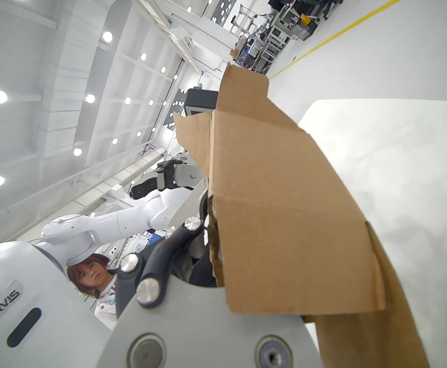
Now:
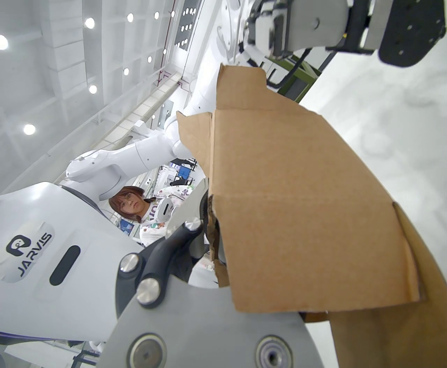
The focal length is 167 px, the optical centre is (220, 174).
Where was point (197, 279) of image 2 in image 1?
hidden
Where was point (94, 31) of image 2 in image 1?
[93, 106]
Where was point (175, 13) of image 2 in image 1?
[166, 102]
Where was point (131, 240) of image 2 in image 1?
[90, 311]
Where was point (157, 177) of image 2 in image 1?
[124, 246]
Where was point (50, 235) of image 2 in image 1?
[18, 293]
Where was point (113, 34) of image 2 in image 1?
[110, 110]
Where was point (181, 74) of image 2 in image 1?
[165, 148]
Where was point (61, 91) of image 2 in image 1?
[45, 150]
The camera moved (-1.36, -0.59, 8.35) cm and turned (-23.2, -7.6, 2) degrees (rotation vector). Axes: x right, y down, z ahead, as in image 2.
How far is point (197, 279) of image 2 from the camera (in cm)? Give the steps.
Match in image 1: hidden, so can't triangulate
Depth by eye ~ 46.4 cm
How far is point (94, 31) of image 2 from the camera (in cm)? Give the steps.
Match in image 1: (93, 106)
Lens distortion: too large to triangulate
Depth by eye ~ 347.5 cm
